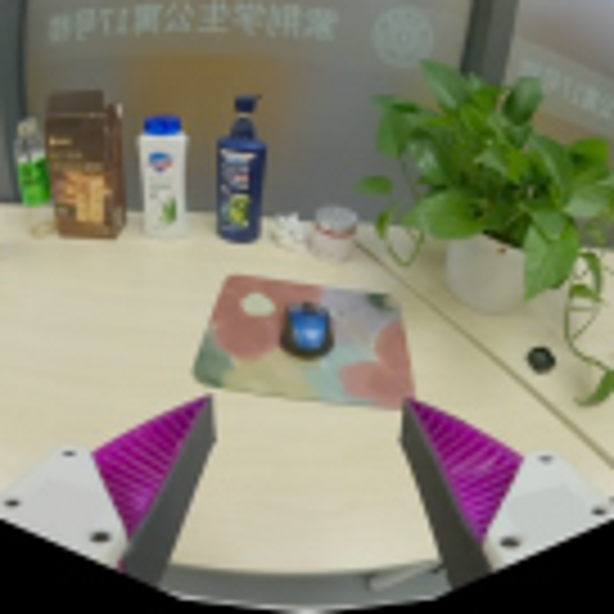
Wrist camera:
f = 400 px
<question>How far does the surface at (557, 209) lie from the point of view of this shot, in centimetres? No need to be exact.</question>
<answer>41</answer>
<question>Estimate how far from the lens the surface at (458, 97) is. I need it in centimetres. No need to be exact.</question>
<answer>44</answer>
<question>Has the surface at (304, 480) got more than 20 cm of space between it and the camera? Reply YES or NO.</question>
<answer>YES.</answer>
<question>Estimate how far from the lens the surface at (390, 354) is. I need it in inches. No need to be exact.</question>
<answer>20</answer>
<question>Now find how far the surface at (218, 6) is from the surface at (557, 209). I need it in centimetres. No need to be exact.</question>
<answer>65</answer>
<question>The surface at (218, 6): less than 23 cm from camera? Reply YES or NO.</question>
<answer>NO.</answer>
